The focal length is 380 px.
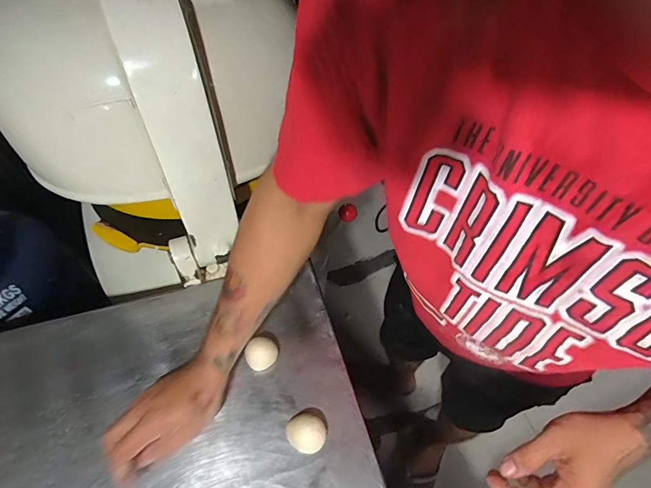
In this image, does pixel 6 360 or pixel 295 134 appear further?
pixel 6 360

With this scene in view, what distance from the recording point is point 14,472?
445 millimetres

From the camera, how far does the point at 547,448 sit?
1.211 ft

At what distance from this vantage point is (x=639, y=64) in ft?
0.560

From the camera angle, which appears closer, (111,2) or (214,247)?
(111,2)

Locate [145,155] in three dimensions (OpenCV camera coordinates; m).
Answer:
(-0.256, -0.126, 0.543)

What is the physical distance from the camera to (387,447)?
1175mm

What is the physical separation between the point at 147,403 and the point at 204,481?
0.379 ft

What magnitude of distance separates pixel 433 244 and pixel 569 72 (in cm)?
17.3

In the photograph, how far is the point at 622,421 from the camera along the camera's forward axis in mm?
357

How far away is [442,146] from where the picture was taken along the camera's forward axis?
0.263 meters

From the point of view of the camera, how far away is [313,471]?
45.7 cm

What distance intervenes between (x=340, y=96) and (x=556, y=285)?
21.2 cm

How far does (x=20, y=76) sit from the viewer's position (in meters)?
0.437

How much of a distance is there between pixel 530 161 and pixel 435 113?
67mm

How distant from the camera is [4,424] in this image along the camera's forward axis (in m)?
0.470

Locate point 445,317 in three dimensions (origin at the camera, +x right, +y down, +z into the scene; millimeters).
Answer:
(128, 78, 396)

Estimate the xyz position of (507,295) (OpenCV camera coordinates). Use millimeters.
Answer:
(149, 42, 303)

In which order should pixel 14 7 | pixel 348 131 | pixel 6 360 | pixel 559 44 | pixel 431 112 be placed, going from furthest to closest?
pixel 6 360 > pixel 14 7 > pixel 348 131 > pixel 431 112 > pixel 559 44

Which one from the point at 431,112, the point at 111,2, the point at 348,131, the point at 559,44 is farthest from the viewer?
the point at 111,2

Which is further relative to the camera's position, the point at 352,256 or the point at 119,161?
the point at 352,256

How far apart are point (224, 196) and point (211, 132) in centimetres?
8.5

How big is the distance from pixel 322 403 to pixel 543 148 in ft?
1.337
